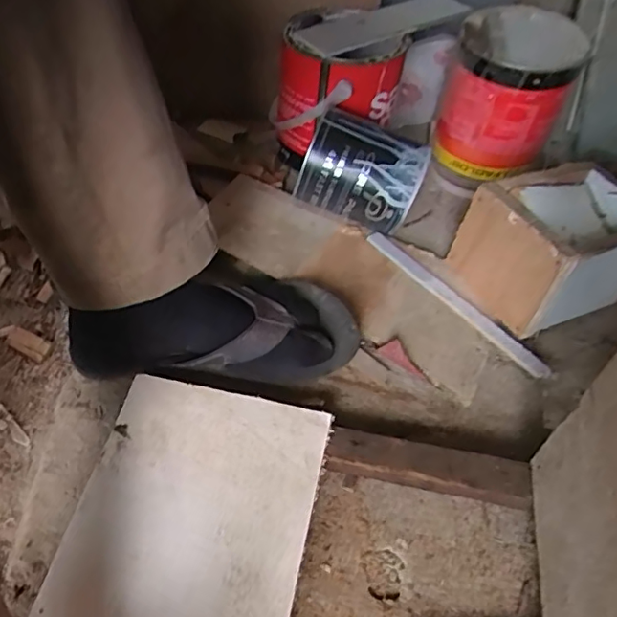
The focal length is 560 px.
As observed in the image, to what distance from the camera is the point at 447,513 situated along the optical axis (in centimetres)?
46.8

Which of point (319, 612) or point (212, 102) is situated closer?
point (319, 612)

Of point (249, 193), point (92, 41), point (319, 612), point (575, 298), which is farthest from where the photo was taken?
point (249, 193)

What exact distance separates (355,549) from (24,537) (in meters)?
0.261

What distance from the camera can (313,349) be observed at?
50.9 cm

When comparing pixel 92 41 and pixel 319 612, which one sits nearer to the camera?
pixel 92 41

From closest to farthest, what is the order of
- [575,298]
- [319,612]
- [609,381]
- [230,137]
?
[609,381] < [319,612] < [575,298] < [230,137]

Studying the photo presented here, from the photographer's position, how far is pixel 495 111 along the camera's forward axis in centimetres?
73.7

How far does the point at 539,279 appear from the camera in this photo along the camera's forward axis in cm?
55.3

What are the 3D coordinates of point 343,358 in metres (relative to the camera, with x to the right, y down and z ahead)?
(0.032, 0.046, 0.517)

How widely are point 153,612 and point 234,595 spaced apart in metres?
0.056

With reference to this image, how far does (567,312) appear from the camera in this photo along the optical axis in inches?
24.81

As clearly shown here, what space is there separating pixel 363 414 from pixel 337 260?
186 millimetres

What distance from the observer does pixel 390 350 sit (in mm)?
552

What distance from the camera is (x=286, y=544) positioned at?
0.401m

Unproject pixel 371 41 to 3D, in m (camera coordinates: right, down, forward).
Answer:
(0.071, -0.307, 0.674)

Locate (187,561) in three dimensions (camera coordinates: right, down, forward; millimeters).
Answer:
(-86, 181, 384)

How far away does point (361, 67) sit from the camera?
2.140ft

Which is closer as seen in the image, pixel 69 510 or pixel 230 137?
pixel 69 510

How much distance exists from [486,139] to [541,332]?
29.4 cm

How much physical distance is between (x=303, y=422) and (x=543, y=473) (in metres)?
0.188

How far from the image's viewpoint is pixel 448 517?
1.528 feet

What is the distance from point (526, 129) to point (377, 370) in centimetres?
41.0
